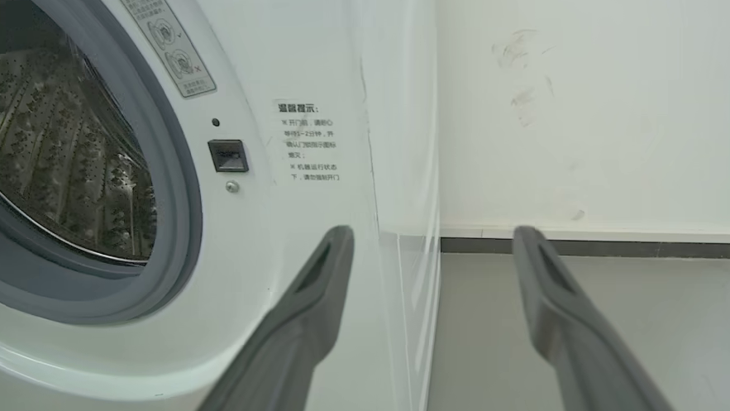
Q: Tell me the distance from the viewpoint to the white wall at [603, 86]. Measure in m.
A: around 0.720 metres
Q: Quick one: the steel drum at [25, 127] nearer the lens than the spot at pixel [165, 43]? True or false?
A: false
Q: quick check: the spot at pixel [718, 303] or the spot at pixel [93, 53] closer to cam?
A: the spot at pixel [93, 53]
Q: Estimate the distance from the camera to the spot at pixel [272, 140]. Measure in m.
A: around 0.252 metres
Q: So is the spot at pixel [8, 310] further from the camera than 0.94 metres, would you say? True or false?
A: false
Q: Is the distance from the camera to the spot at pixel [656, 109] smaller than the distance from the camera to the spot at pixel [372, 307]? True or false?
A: false
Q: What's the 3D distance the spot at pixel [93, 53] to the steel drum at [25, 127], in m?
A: around 0.463 metres
